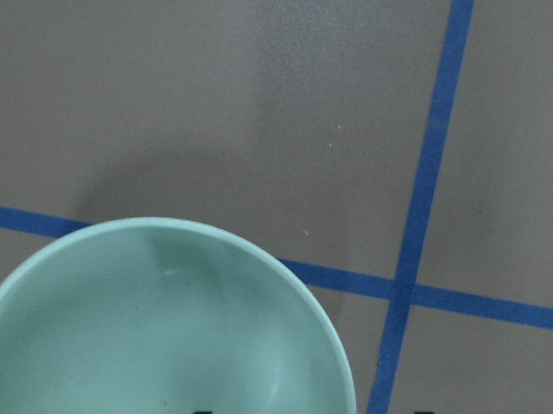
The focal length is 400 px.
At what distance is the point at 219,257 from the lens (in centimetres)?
15.6

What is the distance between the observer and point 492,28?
0.181m

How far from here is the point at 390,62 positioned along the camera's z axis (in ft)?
0.597

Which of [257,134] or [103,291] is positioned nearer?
[103,291]

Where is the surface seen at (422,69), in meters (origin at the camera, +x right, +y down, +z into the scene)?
(0.067, -0.062, 0.182)

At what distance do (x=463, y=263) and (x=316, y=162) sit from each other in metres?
0.083

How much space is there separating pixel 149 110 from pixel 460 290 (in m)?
0.167

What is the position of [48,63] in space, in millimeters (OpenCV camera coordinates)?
(-105, -66, 183)

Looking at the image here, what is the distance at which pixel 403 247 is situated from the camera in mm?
185

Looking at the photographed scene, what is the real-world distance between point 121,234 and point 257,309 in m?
0.069

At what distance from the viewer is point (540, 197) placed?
0.184 m

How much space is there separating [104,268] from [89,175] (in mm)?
55

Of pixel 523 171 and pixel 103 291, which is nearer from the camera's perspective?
pixel 103 291

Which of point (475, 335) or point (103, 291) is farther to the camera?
point (475, 335)

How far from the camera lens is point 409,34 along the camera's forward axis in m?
0.181

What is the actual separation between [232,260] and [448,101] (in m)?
0.122

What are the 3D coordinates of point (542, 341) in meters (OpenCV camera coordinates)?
(0.125, 0.064, 0.187)

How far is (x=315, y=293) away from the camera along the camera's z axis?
0.612 ft

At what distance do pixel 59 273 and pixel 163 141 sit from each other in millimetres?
74

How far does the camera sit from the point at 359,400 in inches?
7.41

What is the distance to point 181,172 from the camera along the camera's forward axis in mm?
185
